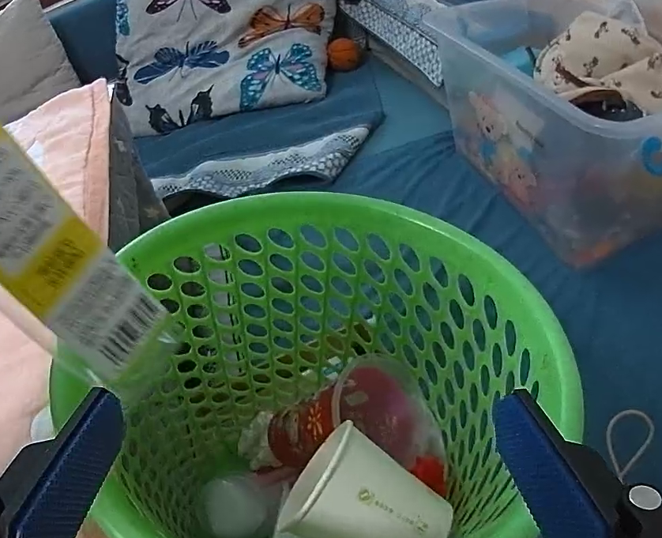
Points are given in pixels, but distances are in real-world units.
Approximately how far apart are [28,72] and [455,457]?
1312 mm

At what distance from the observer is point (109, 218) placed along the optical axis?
38.7cm

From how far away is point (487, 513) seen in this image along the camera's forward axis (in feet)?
0.74

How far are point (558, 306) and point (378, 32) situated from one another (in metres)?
0.83

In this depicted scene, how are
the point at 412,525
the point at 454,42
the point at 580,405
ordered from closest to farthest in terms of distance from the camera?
the point at 580,405, the point at 412,525, the point at 454,42

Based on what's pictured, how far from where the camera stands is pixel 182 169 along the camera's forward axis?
3.223 ft

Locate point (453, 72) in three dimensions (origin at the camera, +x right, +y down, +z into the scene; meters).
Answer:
(0.198, -0.313, 0.719)

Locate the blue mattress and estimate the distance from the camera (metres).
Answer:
[661, 318], 0.527 metres

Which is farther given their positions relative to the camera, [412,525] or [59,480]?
[412,525]

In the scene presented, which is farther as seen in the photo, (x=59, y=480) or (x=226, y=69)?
(x=226, y=69)

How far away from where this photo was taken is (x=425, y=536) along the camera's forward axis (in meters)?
0.24

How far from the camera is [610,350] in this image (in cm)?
51.6

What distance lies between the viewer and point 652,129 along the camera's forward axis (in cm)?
41.8

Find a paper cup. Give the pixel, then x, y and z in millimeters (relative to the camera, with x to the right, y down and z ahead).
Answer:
(365, 504), at (19, 124, 236)

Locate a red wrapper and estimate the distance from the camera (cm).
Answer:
[302, 434], 33.6 cm

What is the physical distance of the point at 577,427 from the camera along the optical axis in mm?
201

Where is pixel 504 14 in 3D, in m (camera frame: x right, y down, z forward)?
(0.313, -0.448, 0.741)

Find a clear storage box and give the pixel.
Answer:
(582,129)

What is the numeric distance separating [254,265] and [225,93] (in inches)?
32.76

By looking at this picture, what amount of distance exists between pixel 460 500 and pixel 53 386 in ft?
0.84

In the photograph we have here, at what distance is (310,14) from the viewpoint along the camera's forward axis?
1133mm
